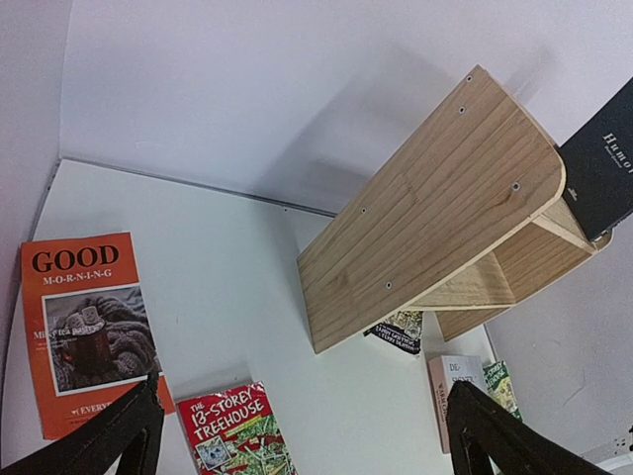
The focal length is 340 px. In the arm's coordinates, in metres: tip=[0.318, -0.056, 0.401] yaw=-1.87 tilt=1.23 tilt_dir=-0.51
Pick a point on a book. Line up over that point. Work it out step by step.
Book: pixel (231, 429)
Spot straight below the gripper: (153, 447)
Gap right in the picture ≈ 0.103 m
Gap up in the picture ≈ 0.044 m
Picture right, in the arm's axes = (cos(yaw), sin(yaw)) = (cos(-1.87), sin(-1.87)) = (-0.295, -0.956)
Picture up, in the arm's axes = (-sin(yaw), cos(yaw)) = (0.956, -0.295)
Move = gap right × picture right + gap up × picture up = 0.103 × (-0.295, -0.956) + 0.044 × (0.956, -0.295) = (0.012, -0.111) m
Target = tip + move = (0.318, -0.056) + (0.012, -0.111) = (0.330, -0.167) m
Length of the move = √(0.012² + (-0.111)²) = 0.112 m
Already lined up (within 0.02 m)? 0.112 ≥ 0.02, so no
